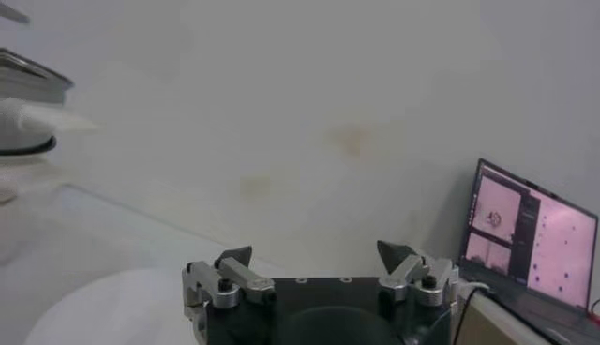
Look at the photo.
### What depth does the camera see the spot at (x=262, y=48) at in inches? Tell me briefly.
24.7 inches, roughly.

### How far away does the spot at (x=352, y=265) sit from the point where this was shot in inches? Tell me briefly.
28.2 inches or so.

### What depth does the camera see the spot at (x=262, y=287) at in inches? Tell me briefly.
5.8 inches.

### Estimate how far from the lens the spot at (x=362, y=263) is. [inches] Tell me briefly.
Looks like 28.3 inches.

### How much more depth does the spot at (x=574, y=139) have than the spot at (x=468, y=251) in inches? Tell me briefly.
About 4.0 inches.

### distance camera the spot at (x=115, y=73)
[inches] Tell me briefly.
Looks like 23.8 inches.

